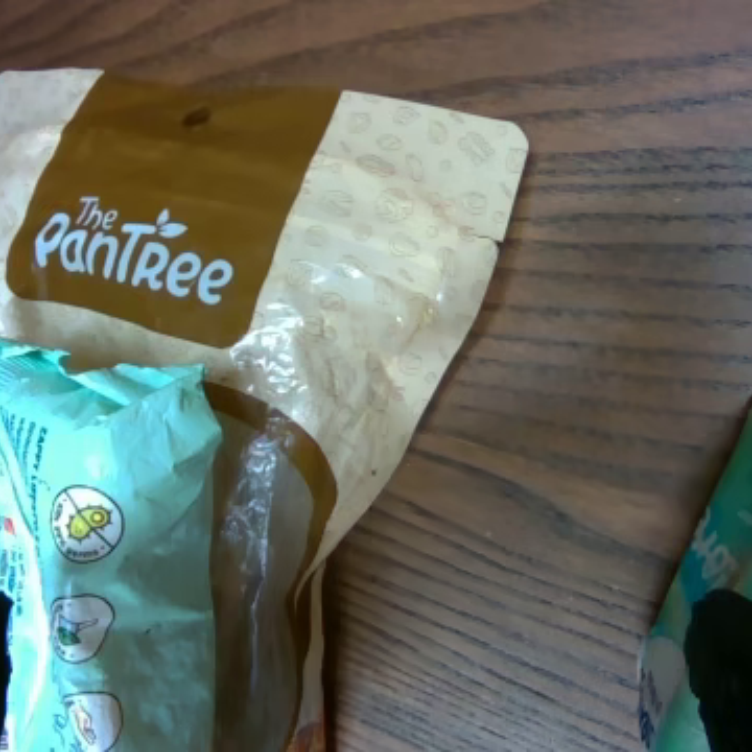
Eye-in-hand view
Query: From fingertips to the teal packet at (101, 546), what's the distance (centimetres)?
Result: 4.6 centimetres.
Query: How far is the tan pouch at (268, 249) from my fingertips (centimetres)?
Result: 7.9 centimetres.
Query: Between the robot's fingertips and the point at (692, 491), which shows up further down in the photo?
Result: The robot's fingertips.
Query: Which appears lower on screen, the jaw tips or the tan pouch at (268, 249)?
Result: The jaw tips.
